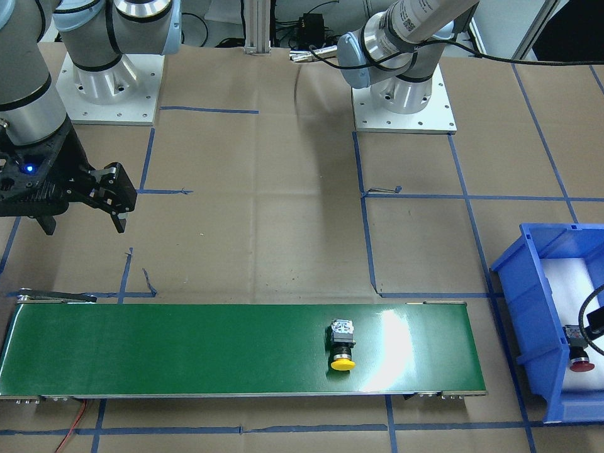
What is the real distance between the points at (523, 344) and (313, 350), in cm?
40.0
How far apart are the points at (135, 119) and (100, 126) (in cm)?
8.3
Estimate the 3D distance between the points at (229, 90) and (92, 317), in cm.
66.6
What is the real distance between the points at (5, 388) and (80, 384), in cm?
11.4
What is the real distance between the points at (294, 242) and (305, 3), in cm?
195.8
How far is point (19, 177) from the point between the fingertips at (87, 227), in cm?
17.6
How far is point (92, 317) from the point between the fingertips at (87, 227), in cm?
23.6
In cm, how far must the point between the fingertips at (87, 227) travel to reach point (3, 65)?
25.3
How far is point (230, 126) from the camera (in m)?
1.069
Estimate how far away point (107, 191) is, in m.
0.535
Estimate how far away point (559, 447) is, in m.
0.744
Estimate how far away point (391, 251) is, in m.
0.917
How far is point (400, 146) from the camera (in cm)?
106.0
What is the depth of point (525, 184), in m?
1.025
